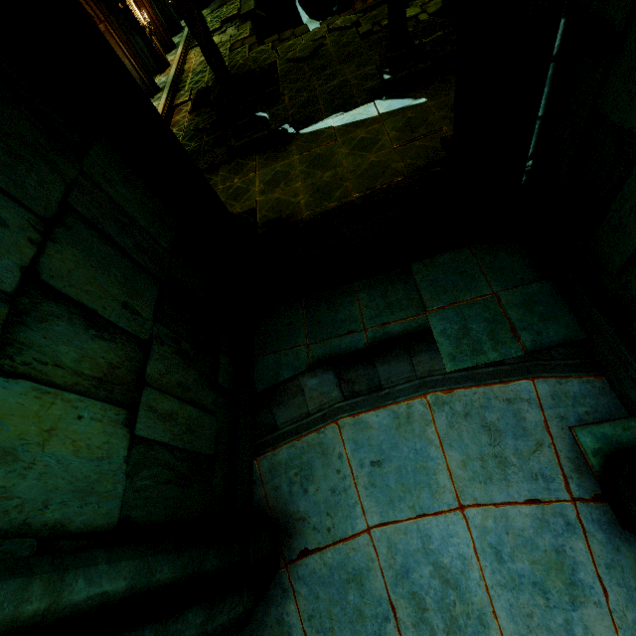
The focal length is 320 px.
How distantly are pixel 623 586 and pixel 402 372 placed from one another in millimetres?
2284

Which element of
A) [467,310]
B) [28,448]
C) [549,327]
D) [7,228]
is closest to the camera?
[28,448]

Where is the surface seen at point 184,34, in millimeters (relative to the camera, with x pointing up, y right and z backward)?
(17356, -8176, -19453)

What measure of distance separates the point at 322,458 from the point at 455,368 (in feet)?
5.78

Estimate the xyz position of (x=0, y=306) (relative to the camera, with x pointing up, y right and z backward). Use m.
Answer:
(0.07, -1.84, -1.84)

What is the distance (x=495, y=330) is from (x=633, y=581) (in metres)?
2.20

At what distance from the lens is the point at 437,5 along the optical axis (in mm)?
11516

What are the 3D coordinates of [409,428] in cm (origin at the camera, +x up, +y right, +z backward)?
(-117, 97, -334)

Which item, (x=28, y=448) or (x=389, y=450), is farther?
(x=389, y=450)

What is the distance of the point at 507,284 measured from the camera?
12.3 feet

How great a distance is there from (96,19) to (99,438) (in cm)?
1883

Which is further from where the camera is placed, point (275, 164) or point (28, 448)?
point (275, 164)

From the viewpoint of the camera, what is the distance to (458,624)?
2.52 m

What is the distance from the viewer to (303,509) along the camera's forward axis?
329cm

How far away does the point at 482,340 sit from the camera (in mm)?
3545

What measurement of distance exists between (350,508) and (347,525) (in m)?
0.15

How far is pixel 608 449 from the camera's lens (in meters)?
2.72

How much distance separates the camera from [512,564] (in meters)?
2.59

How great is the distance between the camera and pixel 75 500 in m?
1.94

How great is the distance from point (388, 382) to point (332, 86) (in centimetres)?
1128

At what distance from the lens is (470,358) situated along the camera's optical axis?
3490 millimetres

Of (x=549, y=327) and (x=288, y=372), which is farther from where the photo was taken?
(x=288, y=372)

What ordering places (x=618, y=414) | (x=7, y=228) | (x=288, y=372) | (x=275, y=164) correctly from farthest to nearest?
(x=275, y=164) > (x=288, y=372) > (x=618, y=414) > (x=7, y=228)
